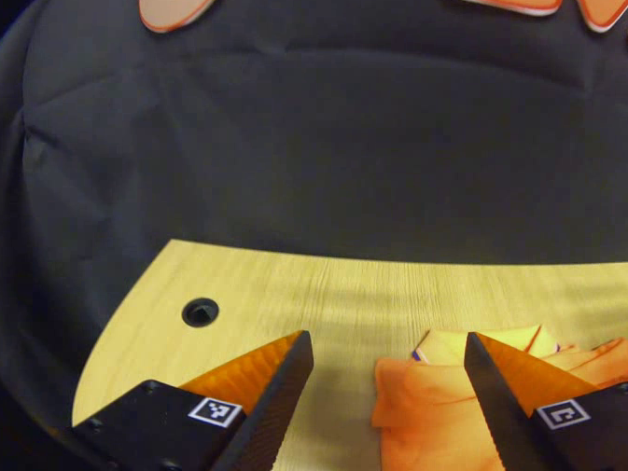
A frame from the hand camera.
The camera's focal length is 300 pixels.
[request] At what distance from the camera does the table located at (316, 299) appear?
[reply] 38.0 centimetres
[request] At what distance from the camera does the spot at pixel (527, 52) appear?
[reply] 16.9 centimetres
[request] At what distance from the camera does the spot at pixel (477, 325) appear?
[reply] 30.6 centimetres
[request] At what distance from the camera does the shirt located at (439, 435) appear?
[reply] 20.3 centimetres
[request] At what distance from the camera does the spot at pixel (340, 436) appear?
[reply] 23.1 centimetres
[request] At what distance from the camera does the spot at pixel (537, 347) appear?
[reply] 24.7 centimetres
